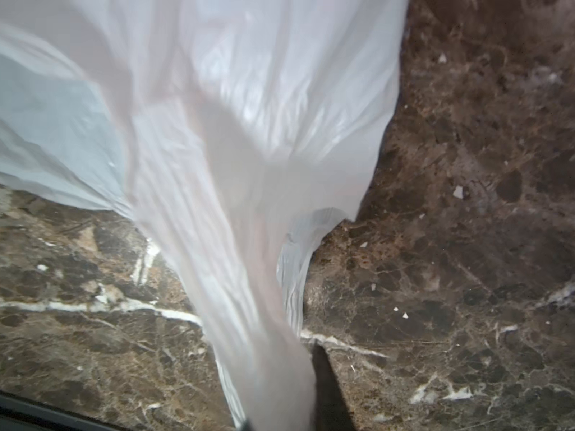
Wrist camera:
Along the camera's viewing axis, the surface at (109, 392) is 175 mm out.
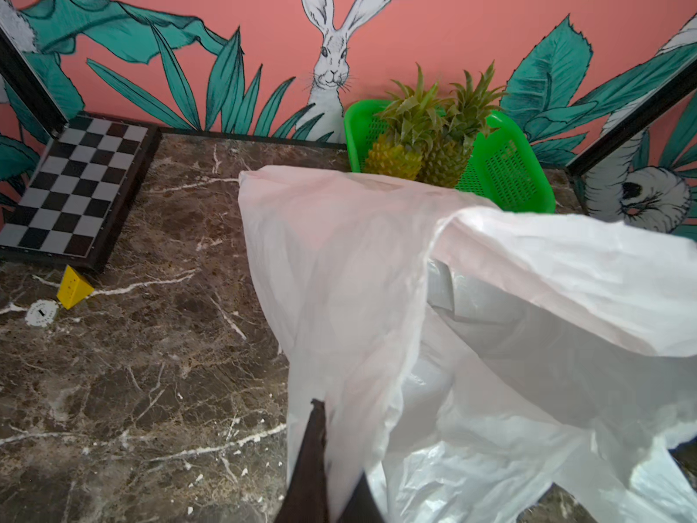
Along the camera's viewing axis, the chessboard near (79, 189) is 433 mm out.
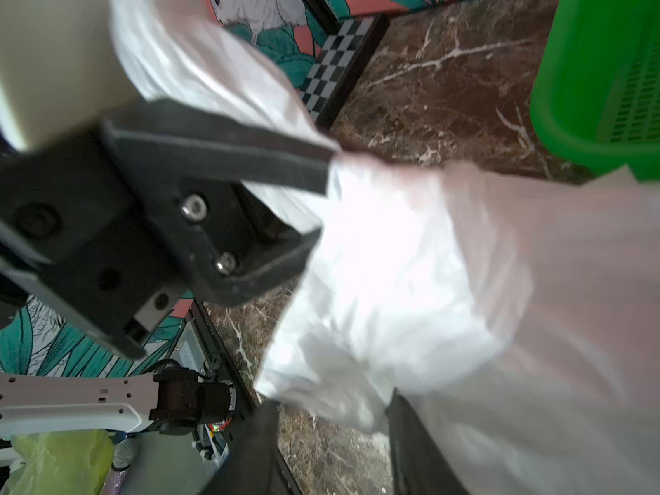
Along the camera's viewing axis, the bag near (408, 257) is 62 mm out.
